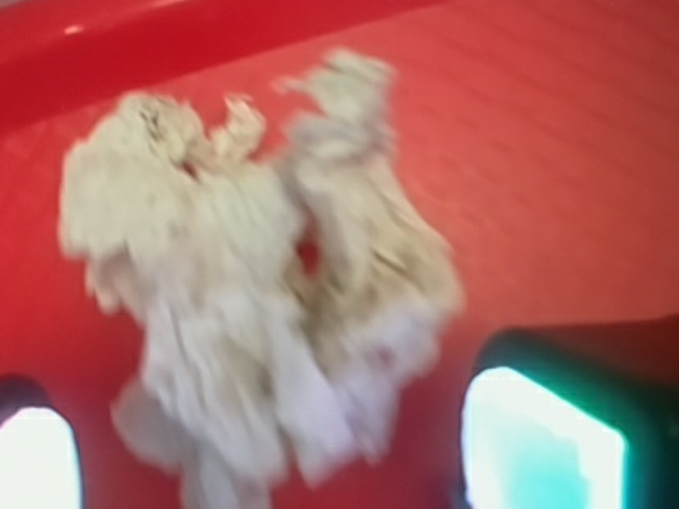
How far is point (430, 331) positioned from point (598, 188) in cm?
5.4

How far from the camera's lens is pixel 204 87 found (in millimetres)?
118

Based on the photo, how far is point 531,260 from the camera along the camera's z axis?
123mm

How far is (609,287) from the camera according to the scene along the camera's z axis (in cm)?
12.4

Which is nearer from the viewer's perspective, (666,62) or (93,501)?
(93,501)

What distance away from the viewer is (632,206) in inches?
5.00

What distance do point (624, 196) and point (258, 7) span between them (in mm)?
93

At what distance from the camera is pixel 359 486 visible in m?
0.109

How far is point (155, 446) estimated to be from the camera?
101 mm

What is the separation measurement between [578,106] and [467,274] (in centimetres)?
4.9

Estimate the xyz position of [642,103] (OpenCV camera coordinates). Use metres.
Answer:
(0.072, -0.036, 0.130)

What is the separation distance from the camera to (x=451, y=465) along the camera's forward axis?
113 millimetres

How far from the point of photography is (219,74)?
0.394 feet

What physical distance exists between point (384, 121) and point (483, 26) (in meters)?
0.034

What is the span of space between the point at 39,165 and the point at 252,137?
5.1cm

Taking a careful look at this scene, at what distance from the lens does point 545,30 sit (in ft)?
0.422

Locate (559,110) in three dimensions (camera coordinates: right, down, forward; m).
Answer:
(0.051, -0.033, 0.127)

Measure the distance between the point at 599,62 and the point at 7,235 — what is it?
0.144 metres

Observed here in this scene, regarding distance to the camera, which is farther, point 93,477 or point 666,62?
point 666,62

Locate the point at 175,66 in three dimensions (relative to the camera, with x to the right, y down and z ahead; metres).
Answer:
(-0.037, -0.043, 0.118)
